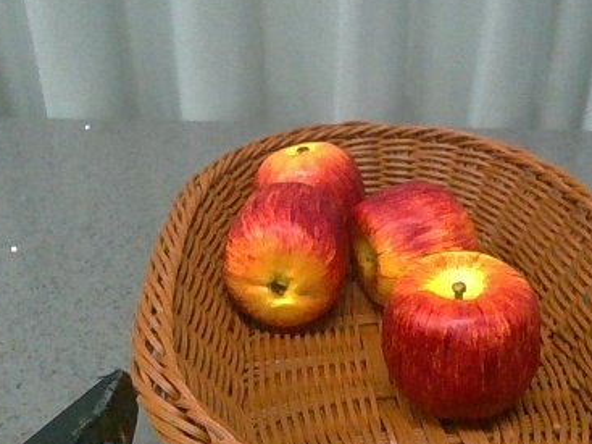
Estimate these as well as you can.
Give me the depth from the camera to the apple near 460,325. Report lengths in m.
~0.246m
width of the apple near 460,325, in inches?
~2.5in
